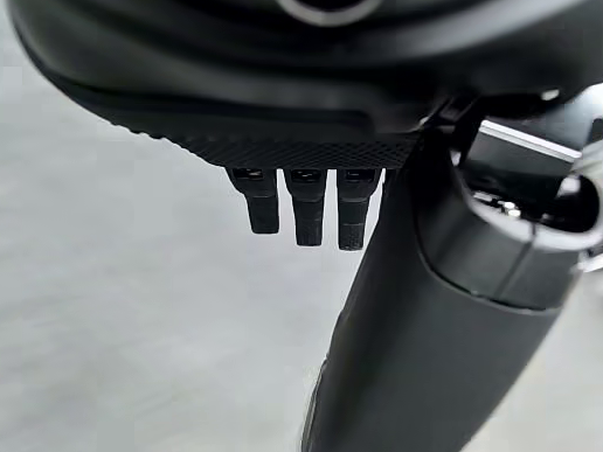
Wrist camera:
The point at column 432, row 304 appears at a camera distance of 64 mm.
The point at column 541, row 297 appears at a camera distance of 58 mm.
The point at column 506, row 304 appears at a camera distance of 60 mm.
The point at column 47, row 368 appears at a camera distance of 498 mm.
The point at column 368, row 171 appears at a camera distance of 117 mm.
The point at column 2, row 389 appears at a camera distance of 474 mm.
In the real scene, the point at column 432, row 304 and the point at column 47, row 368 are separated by 585 mm, point to point.
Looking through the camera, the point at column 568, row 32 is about 41 mm away.
